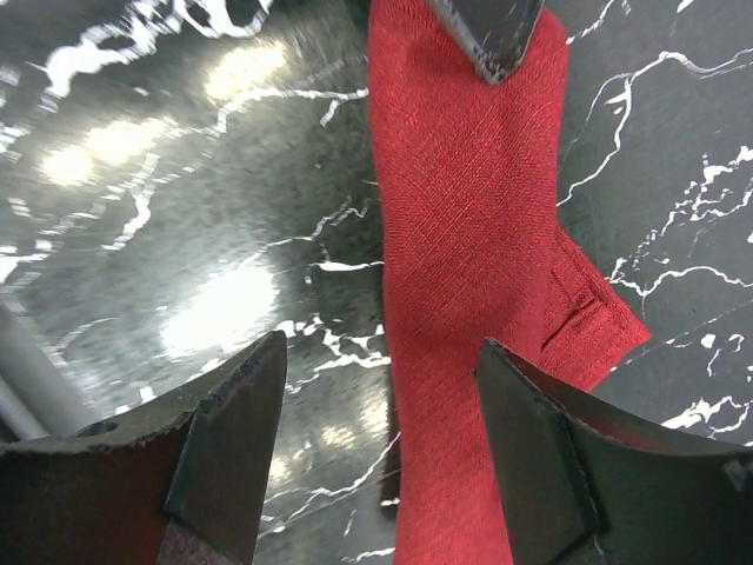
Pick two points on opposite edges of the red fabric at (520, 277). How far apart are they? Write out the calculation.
True size ~ 9.2 cm
Edges: (385, 285), (597, 273)
Size in the image = sqrt((597 - 385)**2 + (285 - 273)**2) = 212 px
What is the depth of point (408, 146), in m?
0.16
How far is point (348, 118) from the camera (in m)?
0.18
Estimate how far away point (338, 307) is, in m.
0.19
